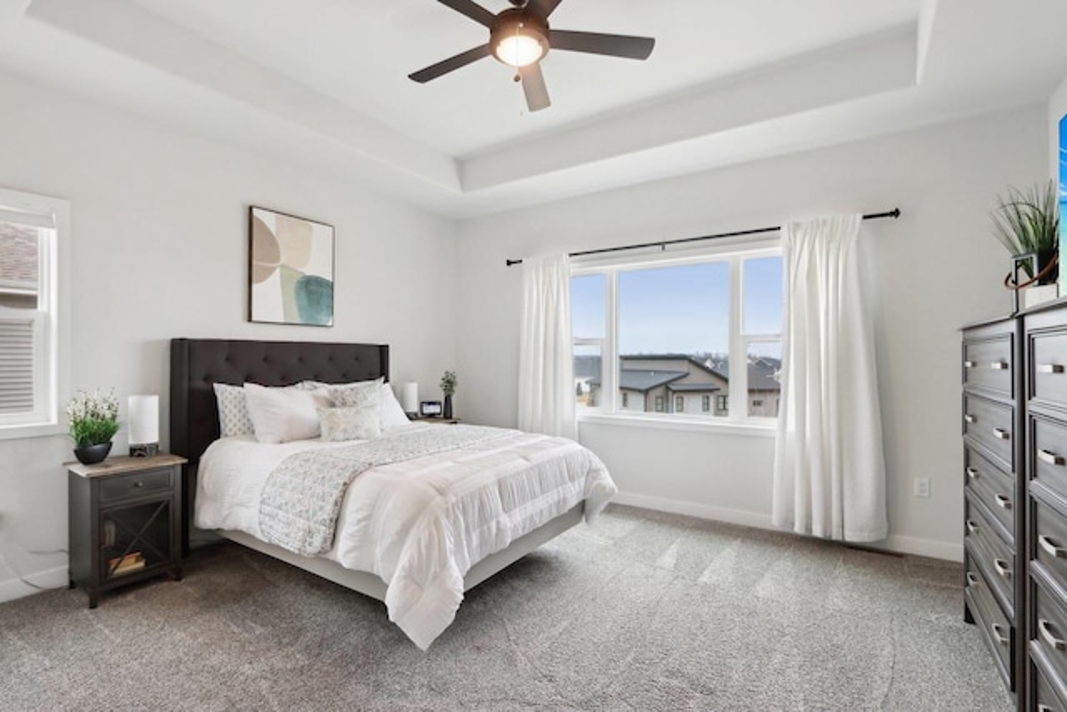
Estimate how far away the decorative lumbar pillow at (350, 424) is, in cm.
327.7
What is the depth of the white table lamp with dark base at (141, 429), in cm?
290.4
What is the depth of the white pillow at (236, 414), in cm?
330.3
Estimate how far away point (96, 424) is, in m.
2.725
